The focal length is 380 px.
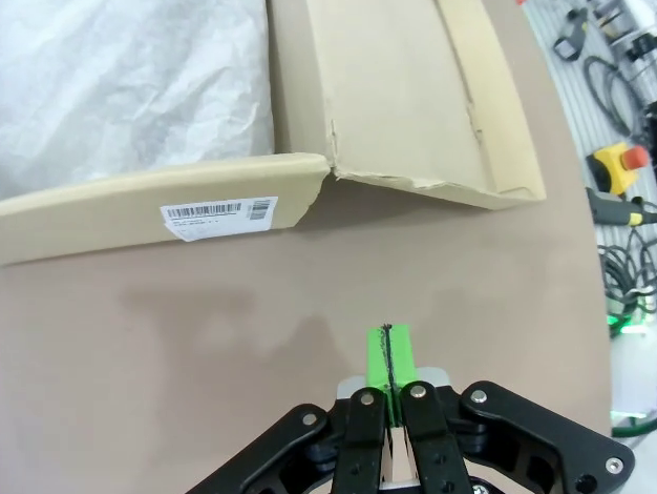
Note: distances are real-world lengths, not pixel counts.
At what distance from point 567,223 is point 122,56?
1.230 ft

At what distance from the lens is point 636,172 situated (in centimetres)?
44.9

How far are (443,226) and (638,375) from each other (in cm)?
36.1

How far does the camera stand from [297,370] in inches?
9.06

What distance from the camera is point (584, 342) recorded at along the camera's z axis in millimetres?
301

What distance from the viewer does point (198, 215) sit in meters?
0.167

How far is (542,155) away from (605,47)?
22.06 inches

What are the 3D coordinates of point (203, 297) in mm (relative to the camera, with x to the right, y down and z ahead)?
(-77, 31, 222)

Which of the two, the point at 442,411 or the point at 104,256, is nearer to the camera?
the point at 442,411

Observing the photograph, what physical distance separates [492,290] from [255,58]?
236mm

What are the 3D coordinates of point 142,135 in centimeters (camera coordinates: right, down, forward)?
(-9.4, -5.7, 17.1)

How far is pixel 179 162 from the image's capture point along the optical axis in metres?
0.175

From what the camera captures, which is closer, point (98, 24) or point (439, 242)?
point (98, 24)

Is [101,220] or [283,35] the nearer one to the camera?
[101,220]

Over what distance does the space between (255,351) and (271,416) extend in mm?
44

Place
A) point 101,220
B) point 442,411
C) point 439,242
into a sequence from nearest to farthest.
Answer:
point 442,411, point 101,220, point 439,242

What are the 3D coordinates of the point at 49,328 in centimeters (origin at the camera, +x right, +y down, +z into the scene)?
(-17.8, 4.9, 19.2)

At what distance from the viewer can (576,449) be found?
6.7cm

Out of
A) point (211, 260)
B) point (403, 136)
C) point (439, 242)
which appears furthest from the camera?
point (439, 242)

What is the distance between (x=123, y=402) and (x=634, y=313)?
1.929 ft

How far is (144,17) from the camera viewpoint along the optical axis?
0.165m

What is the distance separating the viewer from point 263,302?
231 mm

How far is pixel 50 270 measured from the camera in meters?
0.198
